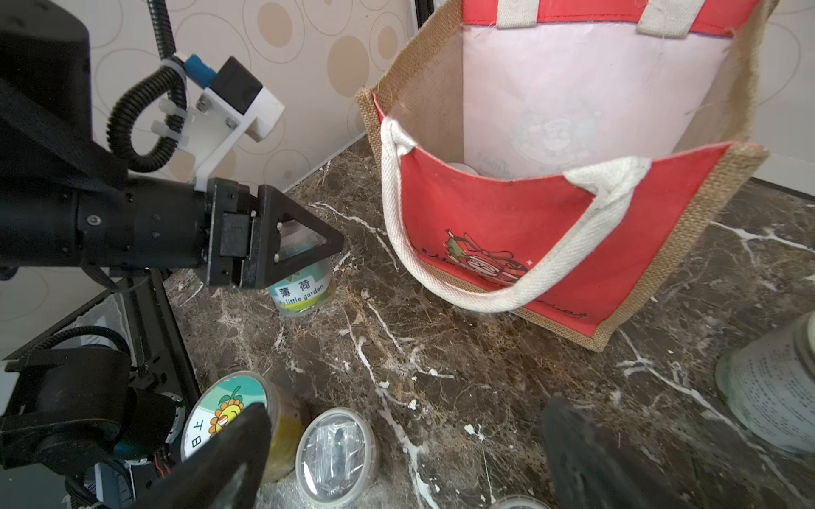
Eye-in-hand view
| the green-labelled seed jar seen at (304, 291) offset from gripper (L/R) | 0.080m left |
| jaw tips to the green-labelled seed jar seen at (304, 291) forward along the approach axis | 0.124m |
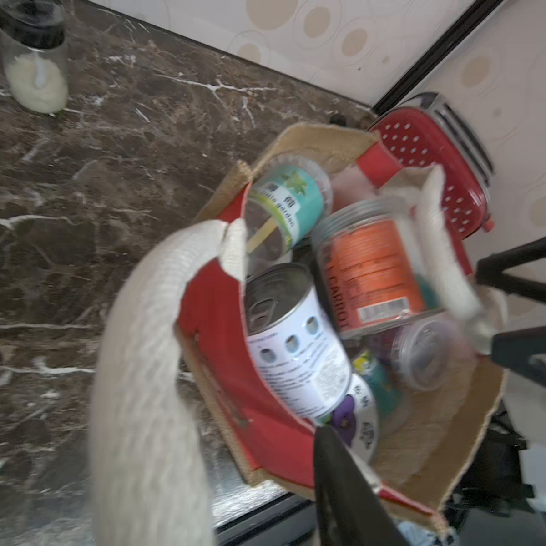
| the orange-labelled jar seen at (371, 265) offset from gripper (L/R) | 0.083m right |
| jaw tips to the teal-labelled jar seen at (288, 198) forward along the approach axis | 0.161m |
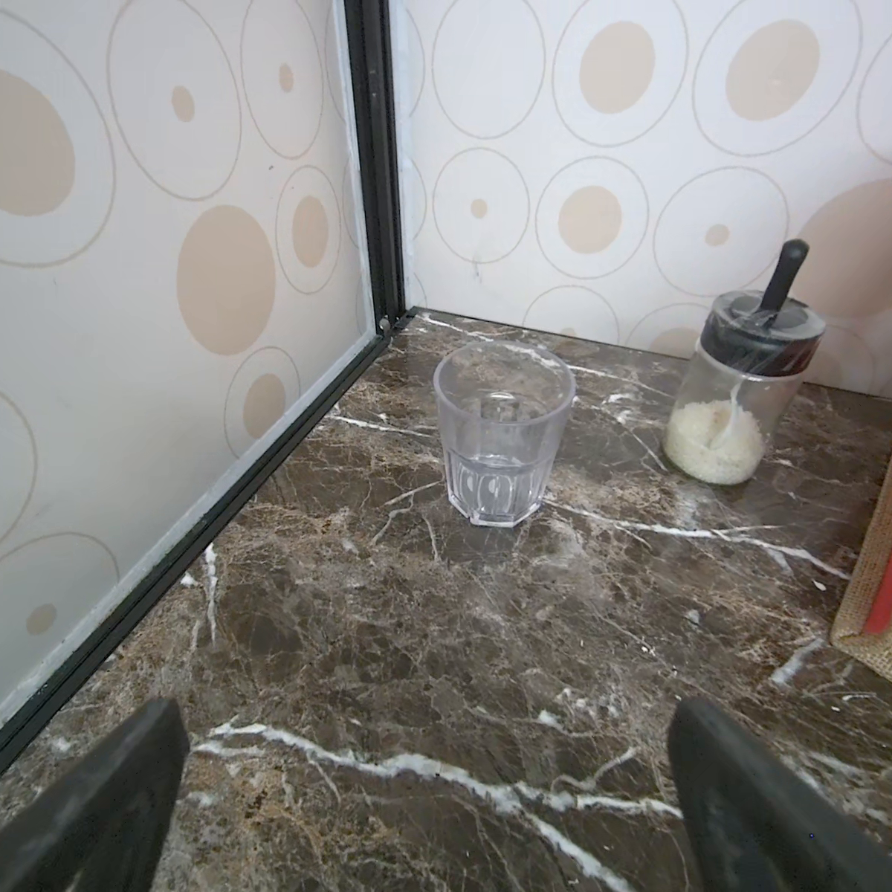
| the black-topped shaker seen at (721, 401) offset from gripper (L/R) | 0.190m right |
| jaw tips to the black-topped shaker seen at (721, 401) forward along the approach axis | 0.235m |
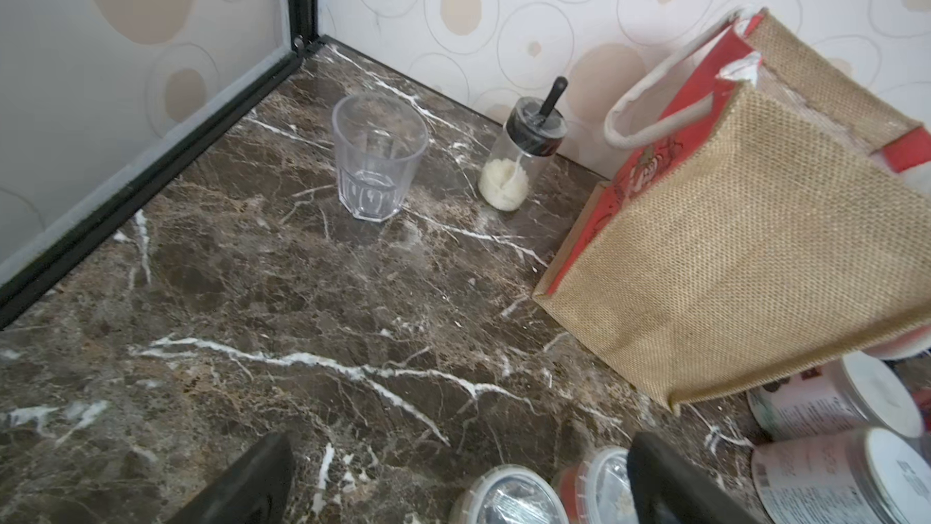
| the black-topped shaker seen at (522, 157) offset from gripper (L/R) | 0.068m right |
| jaw tips to the black-topped shaker seen at (522, 157) forward along the approach axis | 0.311m |
